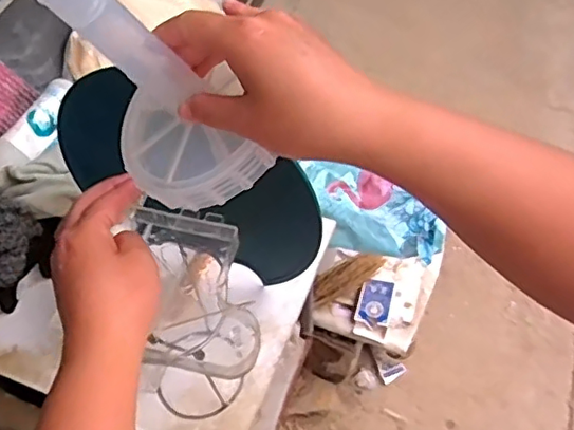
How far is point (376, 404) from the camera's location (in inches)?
50.84

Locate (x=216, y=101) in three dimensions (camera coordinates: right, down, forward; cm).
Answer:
(-4.0, -6.4, 34.3)

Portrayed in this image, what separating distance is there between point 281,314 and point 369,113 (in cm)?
39.8

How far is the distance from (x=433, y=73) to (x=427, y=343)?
0.912 metres

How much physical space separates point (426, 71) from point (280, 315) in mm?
1395

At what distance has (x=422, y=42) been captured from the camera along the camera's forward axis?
186.9 centimetres

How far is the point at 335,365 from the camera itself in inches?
47.63

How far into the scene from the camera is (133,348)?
0.365 m

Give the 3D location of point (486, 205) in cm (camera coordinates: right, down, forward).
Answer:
(10.6, -0.5, 32.0)

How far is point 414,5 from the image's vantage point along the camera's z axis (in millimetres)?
1887

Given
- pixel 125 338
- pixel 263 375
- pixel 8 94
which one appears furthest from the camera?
pixel 8 94

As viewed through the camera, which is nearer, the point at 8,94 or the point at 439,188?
the point at 439,188

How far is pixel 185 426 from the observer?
23.66 inches

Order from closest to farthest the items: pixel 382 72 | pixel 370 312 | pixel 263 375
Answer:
1. pixel 263 375
2. pixel 370 312
3. pixel 382 72

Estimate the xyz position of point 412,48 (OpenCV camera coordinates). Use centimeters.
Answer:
(39.4, -52.1, 187.0)

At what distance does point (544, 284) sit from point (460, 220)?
6.3 centimetres

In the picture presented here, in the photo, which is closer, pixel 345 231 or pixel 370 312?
pixel 345 231

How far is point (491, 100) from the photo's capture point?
1.845m

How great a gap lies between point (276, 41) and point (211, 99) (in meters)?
0.057

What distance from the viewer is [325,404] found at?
127.7 cm

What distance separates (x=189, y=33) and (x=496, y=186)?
18.3 centimetres

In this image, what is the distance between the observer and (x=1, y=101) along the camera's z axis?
30.13 inches

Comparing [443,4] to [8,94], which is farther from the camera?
[443,4]
